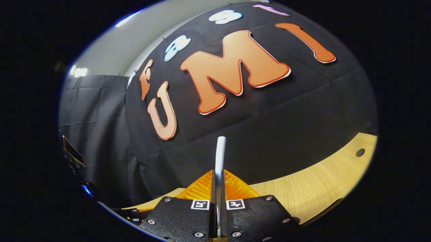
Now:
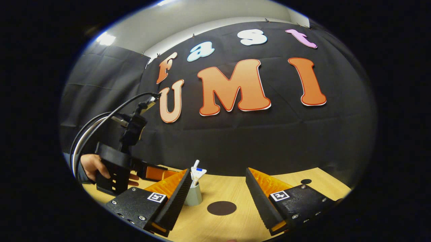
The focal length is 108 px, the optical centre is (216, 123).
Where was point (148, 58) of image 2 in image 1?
[127, 78]
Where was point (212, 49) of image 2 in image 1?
[189, 39]
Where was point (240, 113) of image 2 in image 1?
[256, 91]
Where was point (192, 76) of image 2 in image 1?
[175, 73]
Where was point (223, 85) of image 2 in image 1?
[218, 66]
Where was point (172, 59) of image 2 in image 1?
[149, 68]
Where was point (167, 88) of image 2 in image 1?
[153, 99]
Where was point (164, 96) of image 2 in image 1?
[153, 110]
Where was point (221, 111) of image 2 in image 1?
[229, 99]
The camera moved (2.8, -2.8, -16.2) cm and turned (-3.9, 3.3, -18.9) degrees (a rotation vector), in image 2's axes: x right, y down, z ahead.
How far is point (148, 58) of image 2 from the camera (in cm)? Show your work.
In image 1: (127, 78)
Lens distortion: too large to triangulate
Depth by eye ~ 73.3 cm
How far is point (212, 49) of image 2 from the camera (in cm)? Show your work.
In image 1: (189, 39)
Lens distortion: too large to triangulate
Depth by eye ~ 48.2 cm
